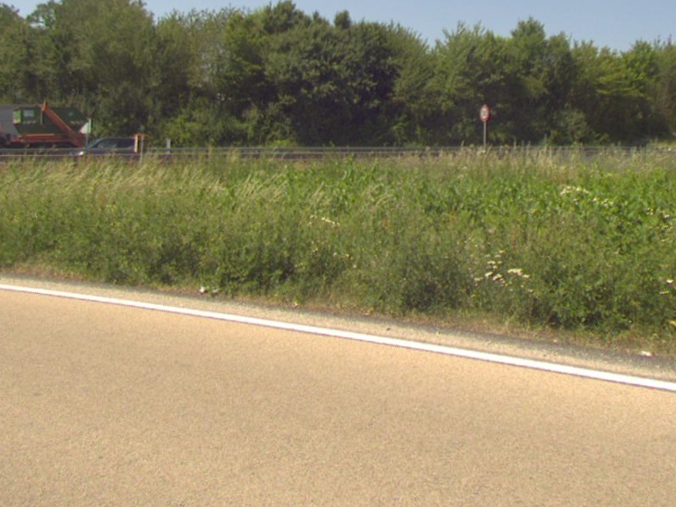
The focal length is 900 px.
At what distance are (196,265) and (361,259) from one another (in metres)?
1.59

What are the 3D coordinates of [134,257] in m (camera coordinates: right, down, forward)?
(-2.01, 0.03, 8.91)

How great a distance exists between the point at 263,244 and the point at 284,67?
70.0m

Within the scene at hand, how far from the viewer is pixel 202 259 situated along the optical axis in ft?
28.7

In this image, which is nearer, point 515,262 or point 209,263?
point 515,262

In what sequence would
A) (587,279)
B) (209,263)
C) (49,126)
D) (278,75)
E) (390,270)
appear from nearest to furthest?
(587,279)
(390,270)
(209,263)
(49,126)
(278,75)

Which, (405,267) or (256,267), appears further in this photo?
(256,267)

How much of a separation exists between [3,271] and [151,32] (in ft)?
237

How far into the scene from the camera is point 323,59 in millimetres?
77446

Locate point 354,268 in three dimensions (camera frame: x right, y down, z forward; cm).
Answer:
(15, 13, 845)

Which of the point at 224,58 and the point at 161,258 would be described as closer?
the point at 161,258

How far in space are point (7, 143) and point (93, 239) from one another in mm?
39831

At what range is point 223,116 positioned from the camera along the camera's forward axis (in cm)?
7824

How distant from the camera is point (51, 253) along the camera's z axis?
391 inches

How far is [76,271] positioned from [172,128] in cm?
7050

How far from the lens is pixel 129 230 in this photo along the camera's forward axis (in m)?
9.55

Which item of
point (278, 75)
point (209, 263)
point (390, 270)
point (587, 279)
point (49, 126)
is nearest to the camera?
point (587, 279)

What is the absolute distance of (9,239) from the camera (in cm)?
979

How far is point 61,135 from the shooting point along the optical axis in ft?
156

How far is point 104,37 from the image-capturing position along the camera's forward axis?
248ft

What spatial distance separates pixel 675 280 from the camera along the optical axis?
262 inches

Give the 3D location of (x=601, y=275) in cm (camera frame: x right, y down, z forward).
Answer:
(189, 14, 655)

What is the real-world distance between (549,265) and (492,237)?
45.4 inches
